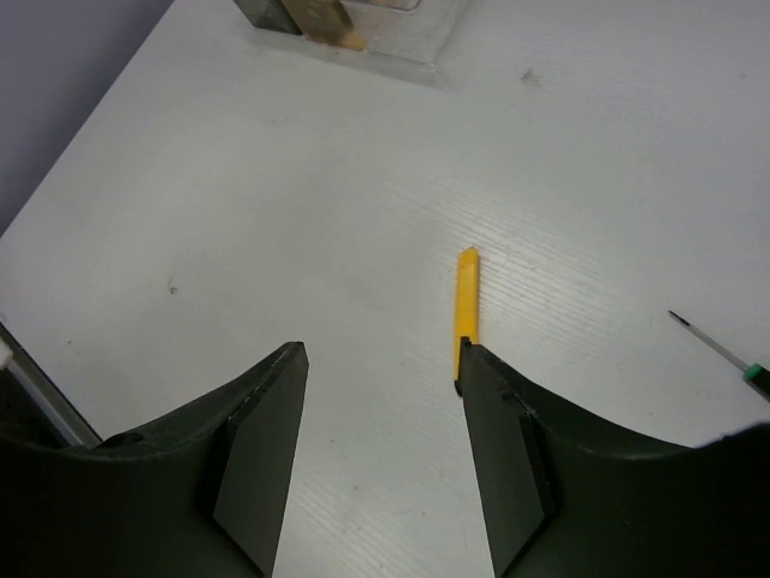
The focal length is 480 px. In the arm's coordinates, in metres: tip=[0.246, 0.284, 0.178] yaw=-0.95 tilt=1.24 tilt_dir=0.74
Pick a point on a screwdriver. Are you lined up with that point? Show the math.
Screwdriver: pixel (754, 373)
Where the gripper would land if lowered straight down: (477, 413)
Gap right in the image ≈ 0.152 m
Gap up in the image ≈ 0.013 m
Image right, in the arm's axes = (cos(yaw), sin(yaw)) = (cos(-0.95), sin(-0.95)) = (0.582, -0.813)
Image up, in the arm's axes = (-sin(yaw), cos(yaw)) = (0.813, 0.582)
Move = gap right × image right + gap up × image up = 0.152 × (0.582, -0.813) + 0.013 × (0.813, 0.582) = (0.099, -0.116) m
Target = tip + move = (0.246, 0.284) + (0.099, -0.116) = (0.345, 0.168) m
Length of the move = √(0.099² + (-0.116)²) = 0.153 m
Lined up (within 0.02 m)? 0.153 ≥ 0.02, so no
